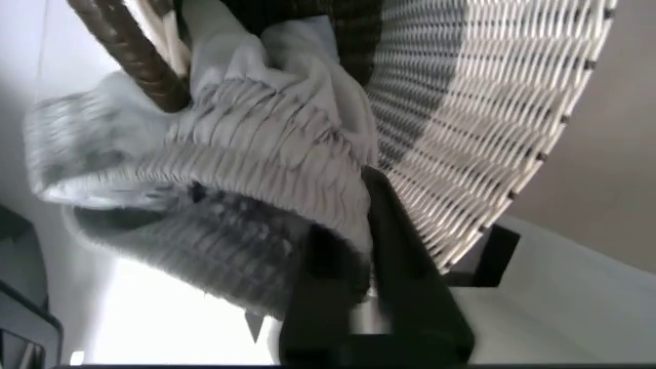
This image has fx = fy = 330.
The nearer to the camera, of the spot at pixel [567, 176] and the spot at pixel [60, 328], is the spot at pixel [60, 328].
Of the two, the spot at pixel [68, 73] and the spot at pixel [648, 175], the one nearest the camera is the spot at pixel [68, 73].
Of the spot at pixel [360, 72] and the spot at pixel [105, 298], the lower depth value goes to the spot at pixel [360, 72].
